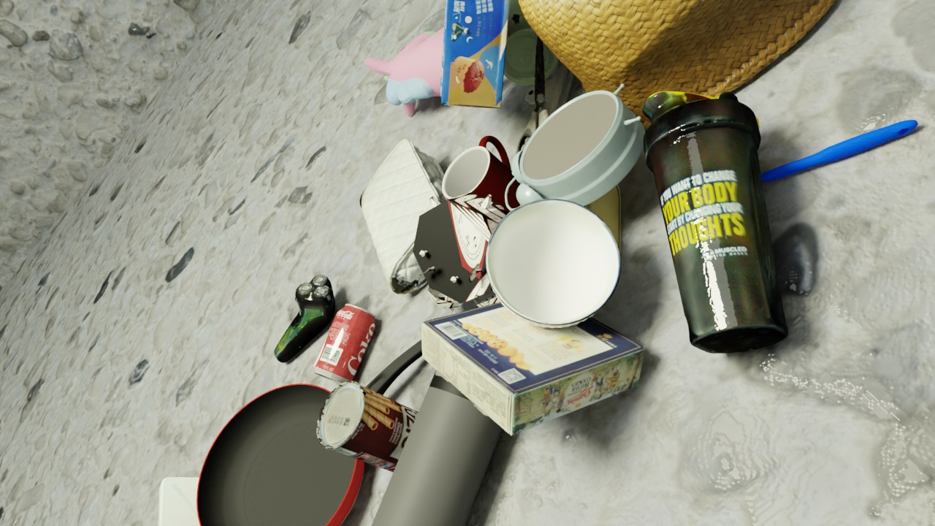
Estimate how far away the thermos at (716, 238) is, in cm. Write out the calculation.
Edge pixels: (691, 94), (727, 352)
True size parallel to the image plane ≈ 21.6 cm
Apparent size = √((727 − 691)² + (352 − 94)²) = 260 px
Focal length ≈ 670 px
Distance from the camera = focal length × true size / apparent size = 670 × 21.6 / 260 = 55.7 cm
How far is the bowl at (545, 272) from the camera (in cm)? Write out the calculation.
Edge pixels: (486, 261), (620, 261)
True size parallel to the image plane ≈ 12.3 cm
Apparent size = 620 − 486 = 134 px
Distance from the camera = focal length × true size / apparent size = 670 × 12.3 / 134 = 61.5 cm
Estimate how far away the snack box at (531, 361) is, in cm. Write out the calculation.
Edge pixels: (421, 347), (638, 383)
True size parallel to the image plane ≈ 19.7 cm
Apparent size = √((638 − 421)² + (383 − 347)²) = 220 px
Distance from the camera = focal length × true size / apparent size = 670 × 19.7 / 220 = 60.0 cm
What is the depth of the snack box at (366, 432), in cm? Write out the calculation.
Edge pixels: (323, 407), (405, 443)
True size parallel to the image plane ≈ 9.2 cm
Apparent size = √((405 − 323)² + (443 − 407)²) = 90 px
Distance from the camera = focal length × true size / apparent size = 670 × 9.2 / 90 = 68.5 cm
